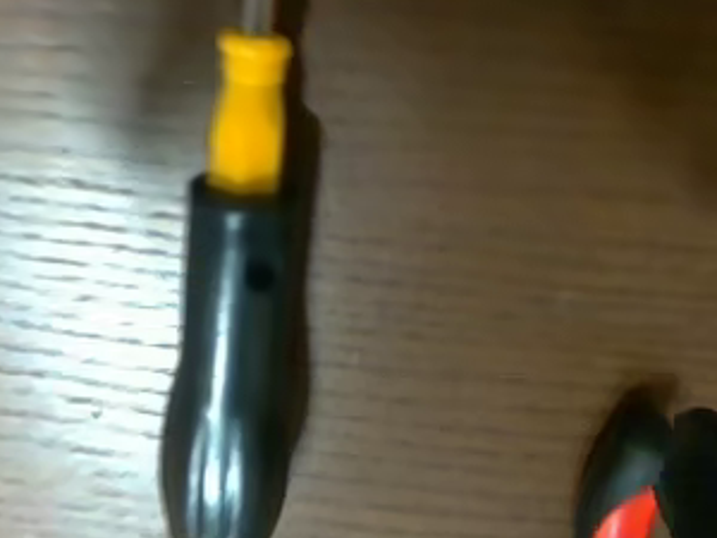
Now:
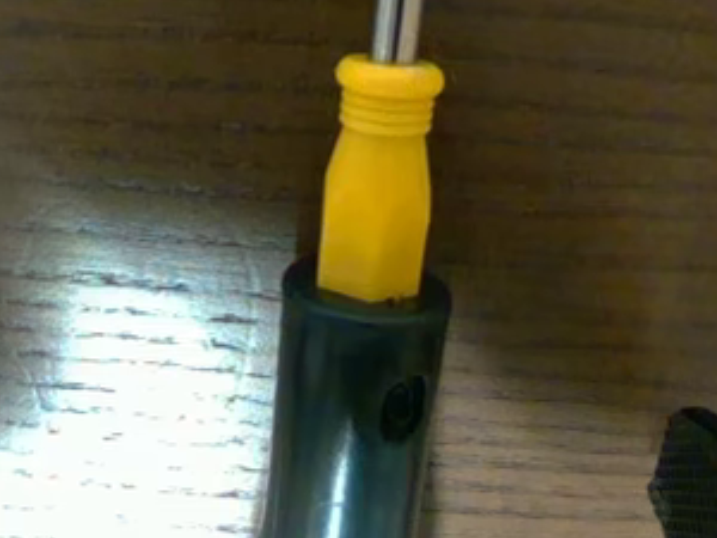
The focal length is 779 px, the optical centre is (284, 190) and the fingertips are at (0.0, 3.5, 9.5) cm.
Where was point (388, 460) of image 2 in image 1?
[256, 303]
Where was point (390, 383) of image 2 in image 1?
[254, 256]
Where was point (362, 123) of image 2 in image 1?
[235, 76]
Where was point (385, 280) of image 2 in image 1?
[253, 184]
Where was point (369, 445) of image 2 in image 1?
[242, 295]
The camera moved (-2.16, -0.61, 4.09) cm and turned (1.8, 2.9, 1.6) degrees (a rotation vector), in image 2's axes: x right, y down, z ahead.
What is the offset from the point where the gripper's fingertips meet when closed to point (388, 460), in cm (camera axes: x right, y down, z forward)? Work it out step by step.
Match in image 1: (256, 303)
Lens distortion: small
Corrected for the turn = (256, 303) rotated by (-1.8, -2.9, -1.6) degrees = (220, 330)
Disparity in x = 220 - 388 = -168 px
Pixels from centre = 220 - 284 = -64 px
Depth = (focal length * move right - pixels from centre * move ahead) / disparity = (779 * (-2.16) - (-64) * 4.09) / (-168) = (-1682.64 - (-261.76)) / (-168) = -1420.88 / (-168) = 8.5 cm
Right of the camera = (x - centre x) * depth / focal length = (388 - 284) * 8.5 / 779 = 1.1 cm
Down from the camera = (y - centre y) * depth / focal length = (460 - 190) * 8.5 / 779 = 2.9 cm
From the fingertips = (right, down, depth) - fingertips = (1.1, 2.9, 8.5) - (0.0, 3.5, 9.5) = (1.1, -0.6, -1.0) cm
Between the fingers? yes
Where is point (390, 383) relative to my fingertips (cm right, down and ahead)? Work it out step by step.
Match in image 1: (254, 256)
Lens distortion: small
Corrected for the turn = (254, 256) rotated by (-1.8, -2.9, -1.6) degrees = (216, 282)
Disparity in x = 216 - 390 = -174 px
Pixels from centre = 216 - 284 = -68 px
Depth = (focal length * move right - pixels from centre * move ahead) / disparity = (779 * (-2.16) - (-68) * 4.09) / (-174) = (-1682.64 - (-278.12)) / (-174) = -1404.52 / (-174) = 8.1 cm
Right of the camera = (x - centre x) * depth / focal length = (390 - 284) * 8.1 / 779 = 1.1 cm
Down from the camera = (y - centre y) * depth / focal length = (383 - 190) * 8.1 / 779 = 2.0 cm
From the fingertips = (right, down, depth) - fingertips = (1.1, 2.0, 8.1) - (0.0, 3.5, 9.5) = (1.1, -1.5, -1.4) cm
Between the fingers? no
